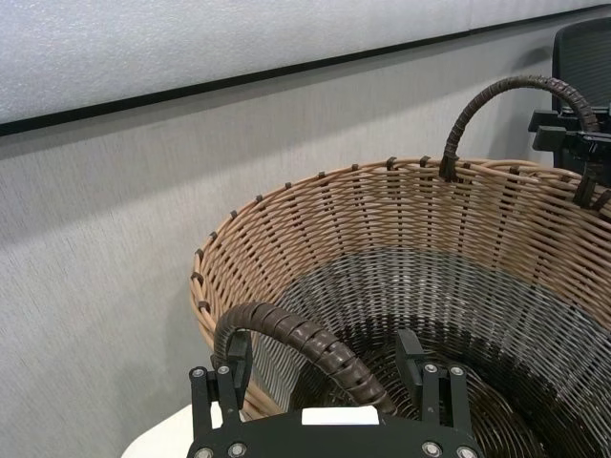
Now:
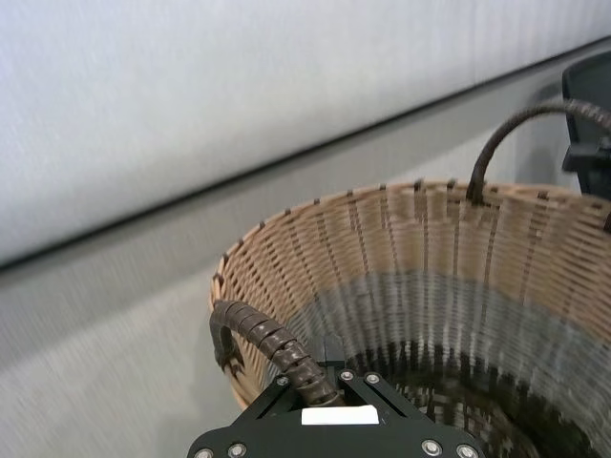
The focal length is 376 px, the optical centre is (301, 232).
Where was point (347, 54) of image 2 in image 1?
out of view
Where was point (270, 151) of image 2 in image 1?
[244, 63]
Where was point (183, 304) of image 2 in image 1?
[135, 228]
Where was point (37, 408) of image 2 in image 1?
out of view
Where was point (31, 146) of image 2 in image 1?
out of view
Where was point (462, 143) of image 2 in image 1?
[448, 94]
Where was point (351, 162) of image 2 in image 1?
[333, 95]
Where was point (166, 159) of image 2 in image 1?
[119, 50]
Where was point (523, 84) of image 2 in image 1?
[516, 41]
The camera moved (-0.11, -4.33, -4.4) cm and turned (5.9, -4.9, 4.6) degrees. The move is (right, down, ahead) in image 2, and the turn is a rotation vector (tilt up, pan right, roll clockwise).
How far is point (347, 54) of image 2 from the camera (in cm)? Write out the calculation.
Match in image 1: out of view, so can't triangulate
Depth ≈ 58.7 cm
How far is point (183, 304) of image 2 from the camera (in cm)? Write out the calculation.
Match in image 1: (135, 228)
Lens distortion: small
With the camera's turn undone = (135, 228) rotated by (-5.9, 4.9, -4.6) degrees = (173, 278)
Parallax in y = 278 − 304 = -26 px
Pixels from centre = 278 − 232 = 46 px
Depth = (focal length × move down − pixels from centre × move ahead) ÷ parallax = (376 × (-4.33) − 46 × (-4.4)) ÷ (-26) = (-1628.08 − (-202.4)) ÷ (-26) = -1425.68 ÷ (-26) = 54.8 cm
